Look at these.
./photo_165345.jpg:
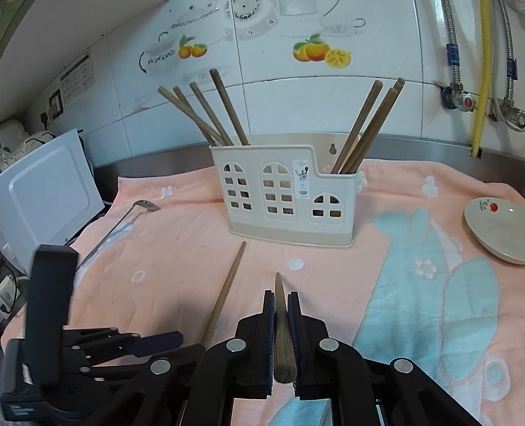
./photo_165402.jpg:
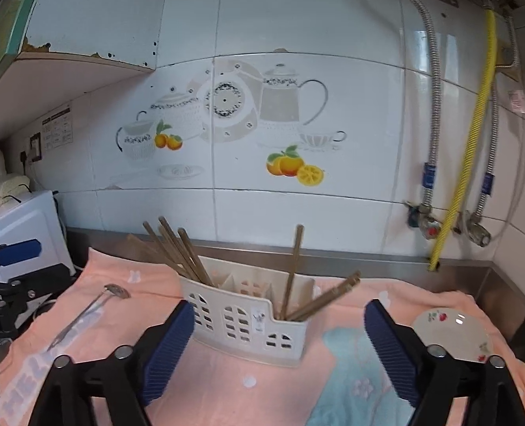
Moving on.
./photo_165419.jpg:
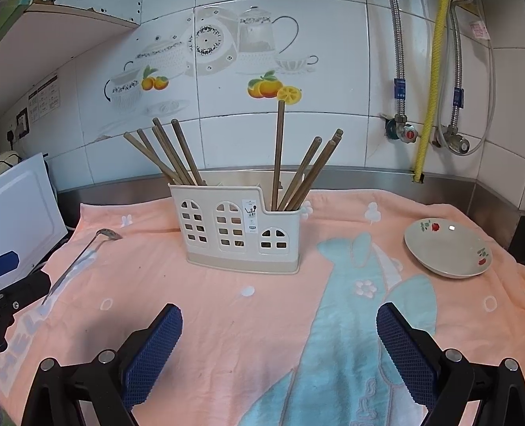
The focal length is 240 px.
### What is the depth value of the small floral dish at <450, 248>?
0.356m

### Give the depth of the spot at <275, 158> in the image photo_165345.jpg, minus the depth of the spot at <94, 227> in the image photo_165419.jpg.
-0.240m

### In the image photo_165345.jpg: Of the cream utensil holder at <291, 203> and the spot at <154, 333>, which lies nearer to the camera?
the spot at <154, 333>

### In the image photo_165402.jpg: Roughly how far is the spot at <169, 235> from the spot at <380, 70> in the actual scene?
0.406m

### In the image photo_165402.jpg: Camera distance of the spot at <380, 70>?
0.322m

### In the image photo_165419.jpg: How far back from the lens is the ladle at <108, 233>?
0.451m

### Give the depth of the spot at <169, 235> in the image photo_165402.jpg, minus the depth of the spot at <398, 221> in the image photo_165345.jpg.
-0.079m

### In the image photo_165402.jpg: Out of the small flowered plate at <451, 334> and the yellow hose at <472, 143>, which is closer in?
the yellow hose

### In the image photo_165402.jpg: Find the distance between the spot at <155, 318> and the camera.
0.409m

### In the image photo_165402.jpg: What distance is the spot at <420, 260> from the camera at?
0.402m

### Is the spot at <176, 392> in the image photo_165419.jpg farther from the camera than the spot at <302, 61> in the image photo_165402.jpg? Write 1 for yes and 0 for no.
0

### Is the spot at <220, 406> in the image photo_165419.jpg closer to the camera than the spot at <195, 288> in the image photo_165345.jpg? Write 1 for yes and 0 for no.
1

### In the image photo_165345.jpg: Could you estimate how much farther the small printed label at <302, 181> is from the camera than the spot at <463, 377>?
0.161m

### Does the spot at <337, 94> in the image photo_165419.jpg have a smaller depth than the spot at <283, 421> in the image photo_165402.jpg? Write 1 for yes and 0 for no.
0

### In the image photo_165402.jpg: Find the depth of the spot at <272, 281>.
0.341m

